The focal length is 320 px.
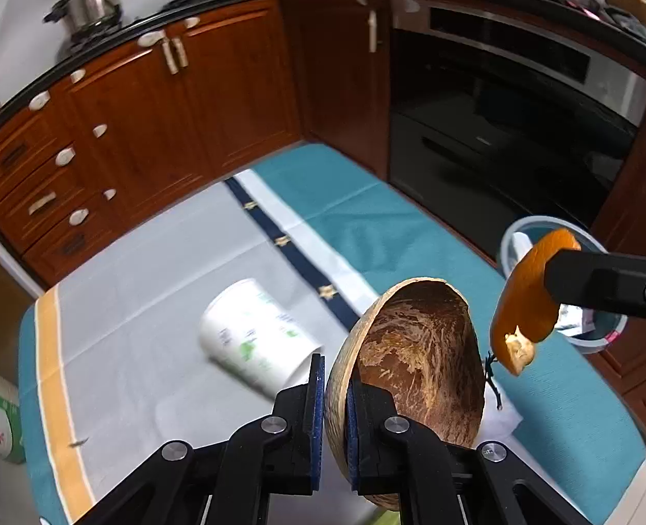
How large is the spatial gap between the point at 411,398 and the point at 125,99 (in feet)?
3.63

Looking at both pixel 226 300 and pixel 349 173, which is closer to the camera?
pixel 226 300

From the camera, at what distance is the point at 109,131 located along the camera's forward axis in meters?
0.81

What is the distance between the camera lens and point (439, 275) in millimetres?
309

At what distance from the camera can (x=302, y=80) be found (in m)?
1.06

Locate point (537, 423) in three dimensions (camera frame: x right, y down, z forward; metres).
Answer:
(0.183, 0.133, 0.199)

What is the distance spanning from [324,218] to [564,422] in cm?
33.9

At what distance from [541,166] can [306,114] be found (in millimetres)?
934

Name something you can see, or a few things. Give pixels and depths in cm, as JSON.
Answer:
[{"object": "oven", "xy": [510, 105], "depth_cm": 49.7}, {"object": "grey trash bin", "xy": [513, 247], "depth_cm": 38.9}, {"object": "peel", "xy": [528, 301], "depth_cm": 9.9}, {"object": "white paper cup", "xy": [258, 337], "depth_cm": 22.1}]

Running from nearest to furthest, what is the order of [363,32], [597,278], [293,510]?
[597,278]
[293,510]
[363,32]

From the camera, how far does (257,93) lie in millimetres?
1063

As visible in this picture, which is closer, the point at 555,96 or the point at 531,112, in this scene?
the point at 555,96

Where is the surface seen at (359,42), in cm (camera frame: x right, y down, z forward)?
(9.4, -61.5, 72.5)

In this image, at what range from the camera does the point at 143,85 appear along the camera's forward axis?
790mm

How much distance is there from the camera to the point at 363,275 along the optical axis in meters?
0.32

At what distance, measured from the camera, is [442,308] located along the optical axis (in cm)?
14.7

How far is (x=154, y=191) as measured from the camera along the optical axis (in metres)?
1.05

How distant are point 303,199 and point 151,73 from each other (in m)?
0.84
